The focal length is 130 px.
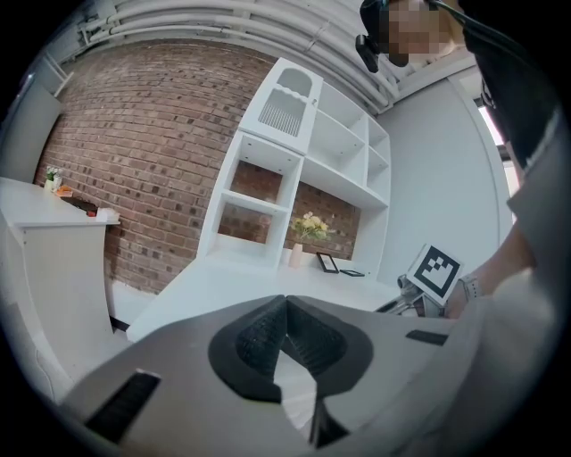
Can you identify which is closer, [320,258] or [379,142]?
[320,258]

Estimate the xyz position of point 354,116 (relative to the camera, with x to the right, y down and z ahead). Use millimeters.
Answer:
(520, -821, 753)

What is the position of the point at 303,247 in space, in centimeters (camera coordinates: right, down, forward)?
(13.4, 13.7, 90.0)

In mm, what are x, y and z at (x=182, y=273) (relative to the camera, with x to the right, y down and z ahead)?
(-247, 112, 271)

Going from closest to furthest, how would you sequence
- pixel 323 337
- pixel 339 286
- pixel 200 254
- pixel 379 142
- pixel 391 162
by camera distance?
pixel 323 337 → pixel 200 254 → pixel 339 286 → pixel 379 142 → pixel 391 162

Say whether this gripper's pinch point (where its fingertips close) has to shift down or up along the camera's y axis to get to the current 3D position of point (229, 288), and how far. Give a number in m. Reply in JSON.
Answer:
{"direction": "down", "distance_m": 0.090}

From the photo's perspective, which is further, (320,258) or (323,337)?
(320,258)

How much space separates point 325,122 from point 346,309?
2.840 ft

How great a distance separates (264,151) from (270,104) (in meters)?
0.218

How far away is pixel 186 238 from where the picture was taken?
0.642m

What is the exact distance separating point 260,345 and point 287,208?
48.5 cm

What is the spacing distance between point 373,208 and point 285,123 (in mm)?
818

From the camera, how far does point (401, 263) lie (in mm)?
893

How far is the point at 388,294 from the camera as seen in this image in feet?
1.578

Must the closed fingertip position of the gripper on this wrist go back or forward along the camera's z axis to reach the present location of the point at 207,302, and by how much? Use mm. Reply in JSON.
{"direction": "forward", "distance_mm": 94}

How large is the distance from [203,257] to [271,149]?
491 mm

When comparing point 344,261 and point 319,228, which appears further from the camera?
point 344,261

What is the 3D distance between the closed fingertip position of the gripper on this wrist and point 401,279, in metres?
0.195

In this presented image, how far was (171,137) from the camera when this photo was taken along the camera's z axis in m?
0.562

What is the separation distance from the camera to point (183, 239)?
2.080 feet

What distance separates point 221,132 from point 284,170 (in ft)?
1.543

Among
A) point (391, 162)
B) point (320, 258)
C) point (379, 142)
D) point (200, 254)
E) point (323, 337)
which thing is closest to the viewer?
point (323, 337)

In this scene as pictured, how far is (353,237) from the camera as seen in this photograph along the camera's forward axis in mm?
1085

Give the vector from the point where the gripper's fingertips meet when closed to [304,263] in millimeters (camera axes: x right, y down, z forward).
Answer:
(118, 168, 691)

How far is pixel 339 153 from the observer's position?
852 mm

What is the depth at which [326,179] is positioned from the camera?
693 millimetres

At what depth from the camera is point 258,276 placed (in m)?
0.421
